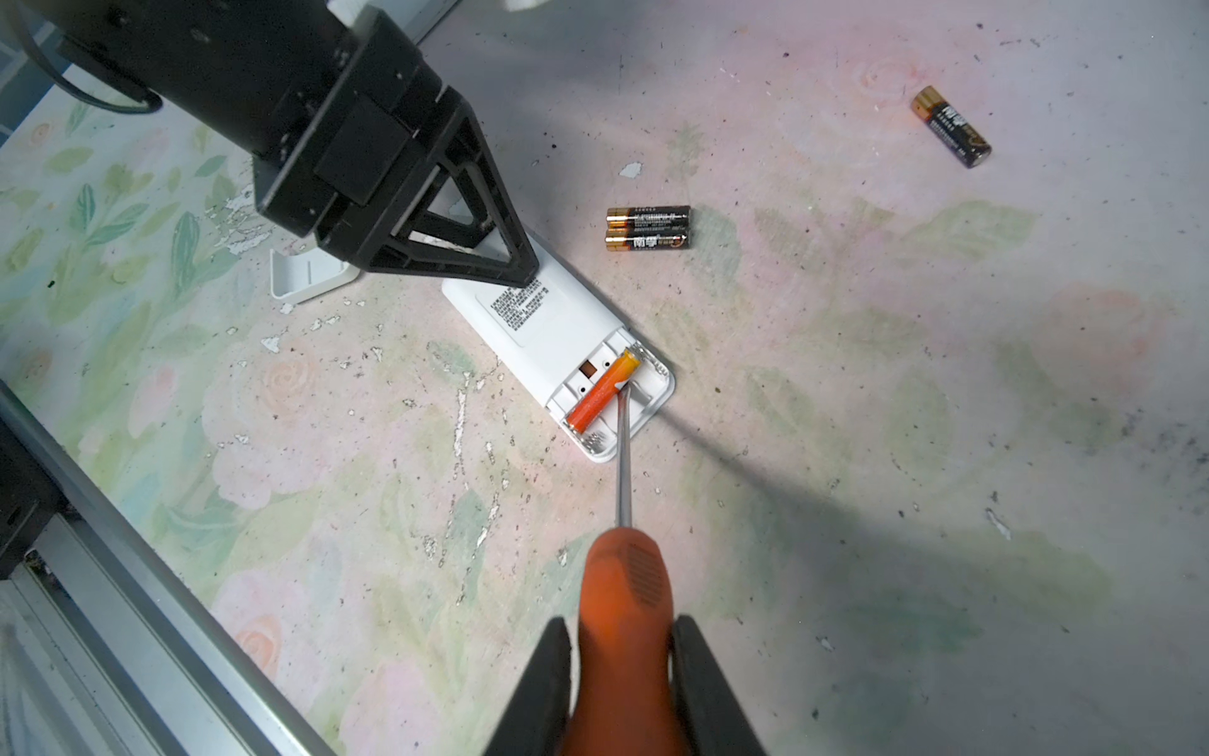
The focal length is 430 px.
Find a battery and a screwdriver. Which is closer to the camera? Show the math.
Battery: at (929, 106), depth ≈ 20.7 cm
Screwdriver: at (623, 720), depth ≈ 6.9 cm
Compare the depths: 6.9 < 20.7
Answer: screwdriver
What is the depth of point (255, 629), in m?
0.213
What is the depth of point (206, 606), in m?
0.222
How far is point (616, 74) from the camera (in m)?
0.262
